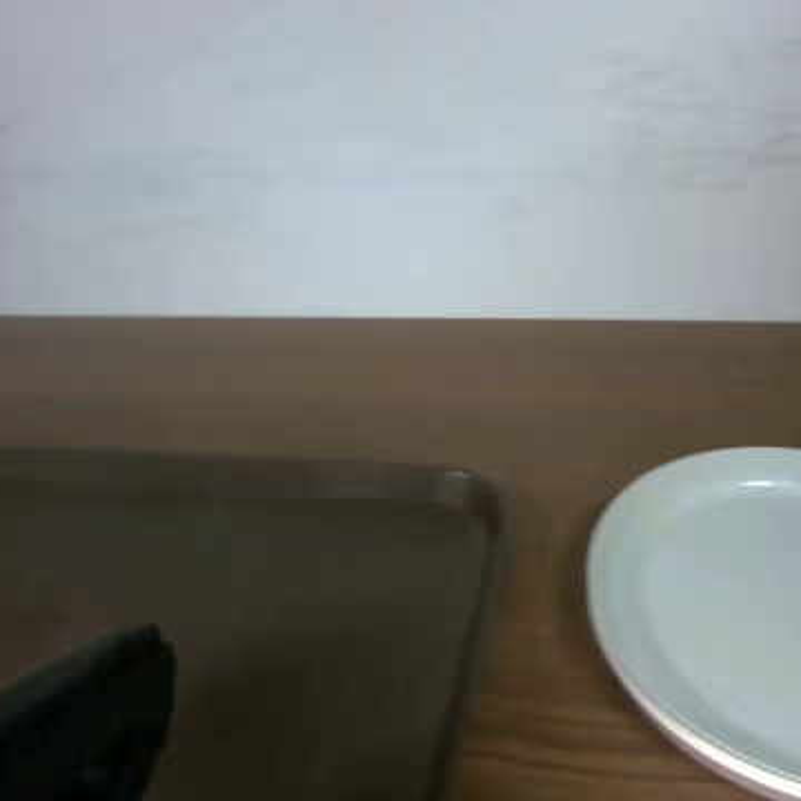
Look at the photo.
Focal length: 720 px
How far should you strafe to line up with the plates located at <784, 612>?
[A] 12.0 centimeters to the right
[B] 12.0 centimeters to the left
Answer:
[A]
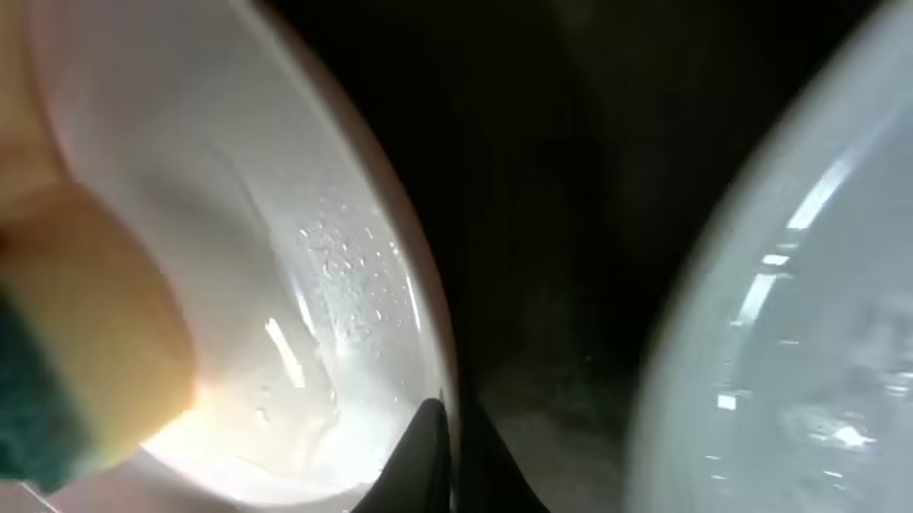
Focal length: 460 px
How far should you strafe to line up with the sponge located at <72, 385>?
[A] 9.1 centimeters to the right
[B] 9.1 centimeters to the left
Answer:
[B]
